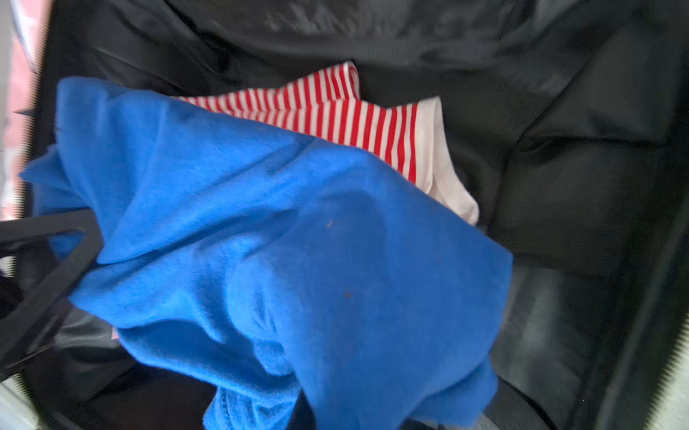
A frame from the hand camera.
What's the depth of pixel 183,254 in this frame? 101 mm
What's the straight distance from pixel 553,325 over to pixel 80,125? 246 mm
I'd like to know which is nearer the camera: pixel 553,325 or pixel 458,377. pixel 458,377
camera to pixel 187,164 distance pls 104 mm
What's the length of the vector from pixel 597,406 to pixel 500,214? 86 mm
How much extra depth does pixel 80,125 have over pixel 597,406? 23 mm
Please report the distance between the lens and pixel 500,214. 140 mm
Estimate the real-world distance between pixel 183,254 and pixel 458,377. 108 mm
